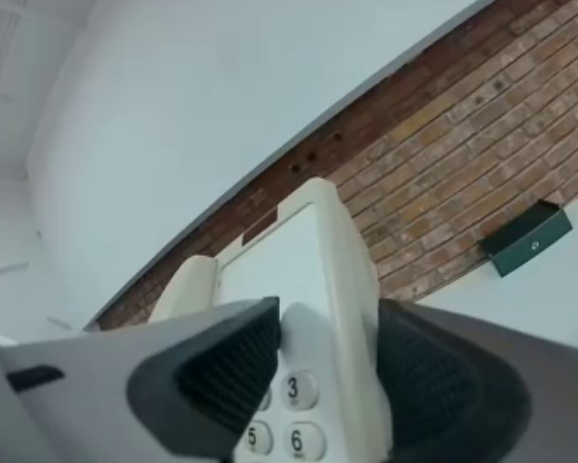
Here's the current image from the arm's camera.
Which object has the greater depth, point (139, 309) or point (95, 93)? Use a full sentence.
Seen from the camera, of point (139, 309) and point (95, 93) the further one is point (139, 309).
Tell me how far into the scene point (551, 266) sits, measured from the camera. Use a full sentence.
The camera is separated from point (551, 266) by 46.5 cm.
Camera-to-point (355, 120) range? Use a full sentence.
The camera depth at point (355, 120) is 79.9 cm.
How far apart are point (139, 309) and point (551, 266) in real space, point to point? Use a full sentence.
The direct distance between point (139, 309) and point (551, 266) works out to 204.9 cm.
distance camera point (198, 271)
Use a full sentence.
The estimated depth of point (198, 271) from the camera is 17.6 cm.
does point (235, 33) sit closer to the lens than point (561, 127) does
No
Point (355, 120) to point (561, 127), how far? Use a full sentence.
distance from point (355, 120) to point (561, 127) is roughly 69.8 cm
